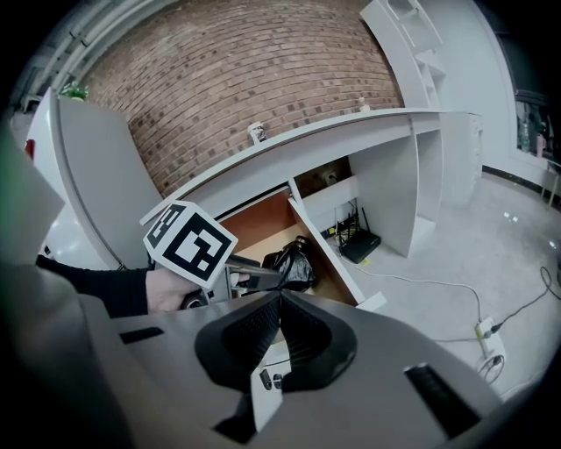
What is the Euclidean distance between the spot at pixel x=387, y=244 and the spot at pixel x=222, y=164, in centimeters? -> 96.5 cm
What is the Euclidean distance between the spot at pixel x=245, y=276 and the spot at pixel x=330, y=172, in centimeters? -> 90.1 cm
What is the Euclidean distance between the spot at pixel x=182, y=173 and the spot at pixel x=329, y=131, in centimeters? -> 83.6 cm
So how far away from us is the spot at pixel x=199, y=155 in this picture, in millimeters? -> 664 mm
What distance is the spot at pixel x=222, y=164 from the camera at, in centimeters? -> 19.7 cm
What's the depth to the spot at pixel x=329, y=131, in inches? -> 10.4 in
